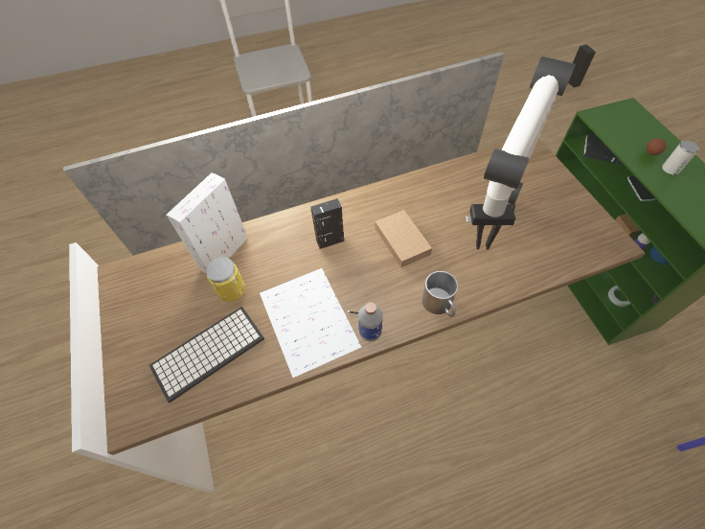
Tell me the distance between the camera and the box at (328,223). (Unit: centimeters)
132 centimetres

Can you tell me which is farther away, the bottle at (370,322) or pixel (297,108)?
pixel (297,108)

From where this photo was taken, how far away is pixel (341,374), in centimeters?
210 centimetres

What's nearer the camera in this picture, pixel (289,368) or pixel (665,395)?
pixel (289,368)

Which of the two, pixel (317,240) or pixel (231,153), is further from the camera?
pixel (231,153)

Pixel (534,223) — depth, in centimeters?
144 centimetres

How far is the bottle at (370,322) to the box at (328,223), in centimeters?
36 centimetres

